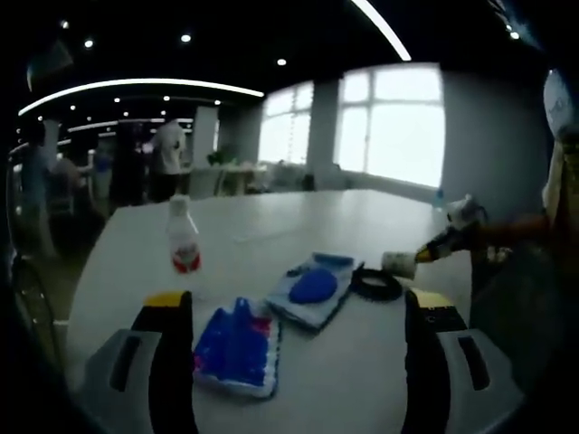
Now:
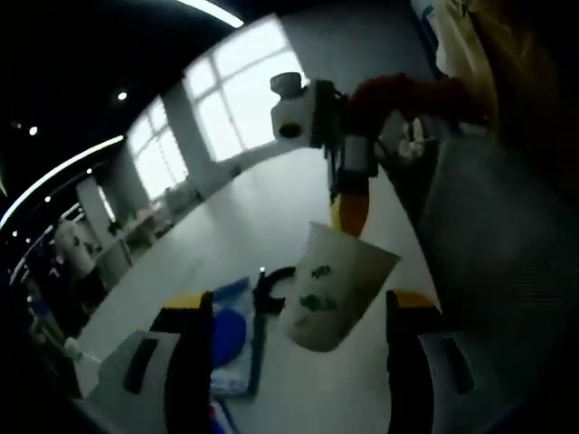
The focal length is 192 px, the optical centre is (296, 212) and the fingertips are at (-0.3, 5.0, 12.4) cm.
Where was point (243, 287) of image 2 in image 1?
[346, 264]
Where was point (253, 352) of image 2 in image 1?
[337, 305]
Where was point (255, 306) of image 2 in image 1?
[351, 279]
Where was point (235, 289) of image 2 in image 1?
[336, 262]
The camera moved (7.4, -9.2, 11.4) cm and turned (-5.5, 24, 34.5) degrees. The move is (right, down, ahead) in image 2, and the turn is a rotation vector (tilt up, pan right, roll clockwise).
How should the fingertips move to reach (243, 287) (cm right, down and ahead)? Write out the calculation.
In image 1: (346, 264)
Lens distortion: too large to triangulate
Depth ≈ 31.5 cm
Right of the camera ≈ -9.5 cm
Down from the camera ≈ 13.6 cm
Offset = (right, down, depth) - fingertips = (-9.5, 13.6, 31.5) - (-0.3, 5.0, 12.4) = (-9.2, 8.6, 19.1) cm
Is that point where the fingertips would close? no
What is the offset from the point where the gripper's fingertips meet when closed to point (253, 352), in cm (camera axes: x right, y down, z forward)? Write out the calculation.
In image 1: (337, 305)
Lens distortion: too large to triangulate
Depth ≈ 20.5 cm
Right of the camera ≈ -5.8 cm
Down from the camera ≈ 19.1 cm
Offset = (right, down, depth) - fingertips = (-5.8, 19.1, 20.5) - (-0.3, 5.0, 12.4) = (-5.5, 14.1, 8.1) cm
Is that point where the fingertips would close? no
